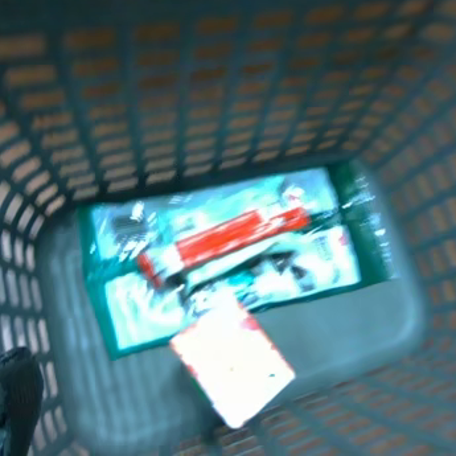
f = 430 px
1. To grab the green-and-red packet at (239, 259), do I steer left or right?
Left.
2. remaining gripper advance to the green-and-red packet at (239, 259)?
27.4 cm.
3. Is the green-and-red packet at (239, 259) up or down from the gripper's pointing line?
Down.
